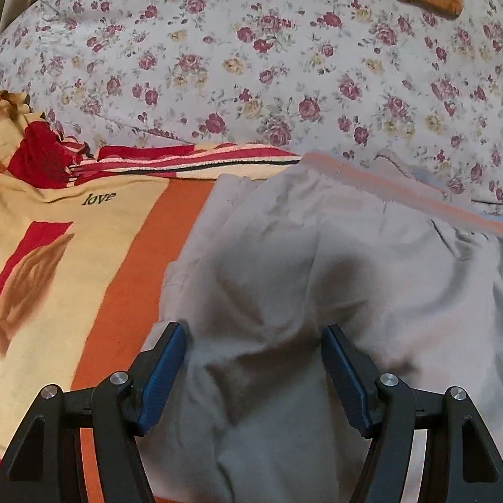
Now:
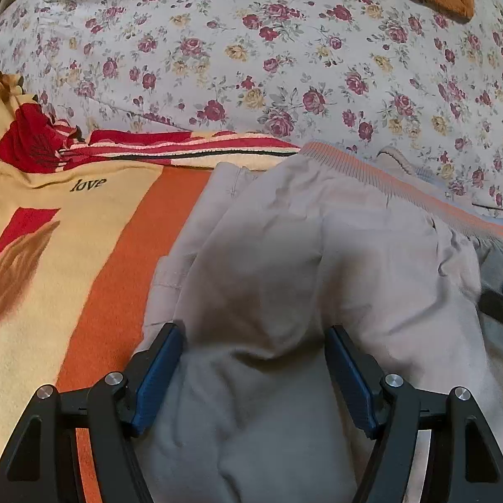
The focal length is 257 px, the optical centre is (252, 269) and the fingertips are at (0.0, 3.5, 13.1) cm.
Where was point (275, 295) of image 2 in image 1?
[273, 293]
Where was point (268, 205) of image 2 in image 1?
[268, 212]
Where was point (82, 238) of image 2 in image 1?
[96, 248]
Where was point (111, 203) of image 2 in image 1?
[121, 215]
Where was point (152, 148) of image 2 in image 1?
[158, 162]
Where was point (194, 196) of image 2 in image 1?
[198, 206]
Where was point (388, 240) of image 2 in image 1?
[386, 242]
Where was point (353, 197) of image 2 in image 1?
[351, 204]
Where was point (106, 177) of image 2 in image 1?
[115, 191]
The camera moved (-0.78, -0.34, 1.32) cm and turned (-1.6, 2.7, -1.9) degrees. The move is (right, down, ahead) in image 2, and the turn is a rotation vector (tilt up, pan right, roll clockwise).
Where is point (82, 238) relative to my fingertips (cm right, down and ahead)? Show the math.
In image 1: (96, 248)
Lens distortion: too large to triangulate
Depth: about 16.5 cm
Right of the camera: about -13.0 cm
Down from the camera: about -2.3 cm
Offset = (right, down, depth) - fingertips = (-13.0, -2.3, 16.5) - (0.0, 3.5, 13.1) = (-13.0, -5.8, 3.4) cm
Between the fingers? no
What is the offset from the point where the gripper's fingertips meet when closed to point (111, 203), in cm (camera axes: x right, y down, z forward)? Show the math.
In image 1: (121, 215)
Lens distortion: too large to triangulate
Depth: about 19.7 cm
Right of the camera: about -12.5 cm
Down from the camera: about -5.8 cm
Offset = (right, down, depth) - fingertips = (-12.5, -5.8, 19.7) - (0.0, 3.5, 13.1) = (-12.5, -9.3, 6.6) cm
Between the fingers? no
